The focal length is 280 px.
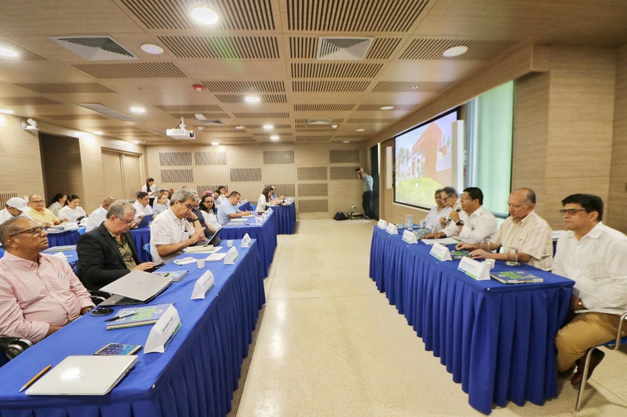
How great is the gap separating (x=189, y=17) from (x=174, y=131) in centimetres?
364

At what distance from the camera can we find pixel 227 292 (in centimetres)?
203

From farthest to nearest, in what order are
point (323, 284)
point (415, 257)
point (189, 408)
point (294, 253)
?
point (294, 253) → point (323, 284) → point (415, 257) → point (189, 408)

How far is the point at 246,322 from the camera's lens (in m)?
2.53

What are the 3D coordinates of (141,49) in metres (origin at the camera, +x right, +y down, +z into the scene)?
(-1.73, -1.60, 2.80)

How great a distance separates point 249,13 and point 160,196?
221 inches

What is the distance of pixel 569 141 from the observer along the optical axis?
9.72 ft

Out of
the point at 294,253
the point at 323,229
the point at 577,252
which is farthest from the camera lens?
the point at 323,229

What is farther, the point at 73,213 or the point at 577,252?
the point at 73,213

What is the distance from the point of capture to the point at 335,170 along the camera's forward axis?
1081 centimetres

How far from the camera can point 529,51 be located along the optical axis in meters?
2.89

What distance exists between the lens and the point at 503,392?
1.81 meters

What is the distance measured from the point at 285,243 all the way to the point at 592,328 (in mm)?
5629

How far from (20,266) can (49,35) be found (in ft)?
7.24

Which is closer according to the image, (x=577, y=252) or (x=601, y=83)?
(x=577, y=252)

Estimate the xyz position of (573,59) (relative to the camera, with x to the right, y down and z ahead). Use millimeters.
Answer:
(2738, -1569, 2928)

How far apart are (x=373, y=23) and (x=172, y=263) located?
274 cm

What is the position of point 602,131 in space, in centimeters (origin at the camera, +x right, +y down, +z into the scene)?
(312, -83, 300)

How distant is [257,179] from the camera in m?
10.5

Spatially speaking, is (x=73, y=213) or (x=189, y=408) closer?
(x=189, y=408)

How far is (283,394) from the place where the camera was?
6.59 feet

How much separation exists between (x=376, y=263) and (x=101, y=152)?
863cm

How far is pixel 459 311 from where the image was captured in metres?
1.97
